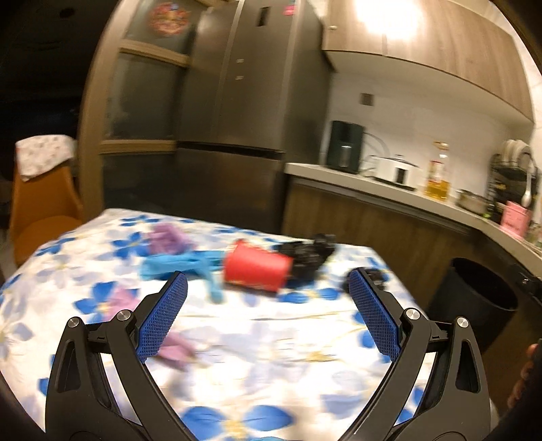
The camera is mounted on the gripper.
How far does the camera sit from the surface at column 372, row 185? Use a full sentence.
In camera coordinates, the surface at column 372, row 185 has a depth of 0.77 metres.
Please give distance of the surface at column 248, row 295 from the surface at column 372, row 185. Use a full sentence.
The distance of the surface at column 248, row 295 from the surface at column 372, row 185 is about 0.72 metres.
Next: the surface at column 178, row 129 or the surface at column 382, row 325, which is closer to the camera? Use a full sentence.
In this photo, of the surface at column 178, row 129 and the surface at column 382, row 325, the one closer to the camera is the surface at column 382, row 325.
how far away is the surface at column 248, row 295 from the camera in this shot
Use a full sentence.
The surface at column 248, row 295 is at a depth of 0.27 metres.
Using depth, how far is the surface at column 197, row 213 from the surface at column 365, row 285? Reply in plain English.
Straight-line distance, the surface at column 197, row 213 to the surface at column 365, row 285: 1.14 metres.
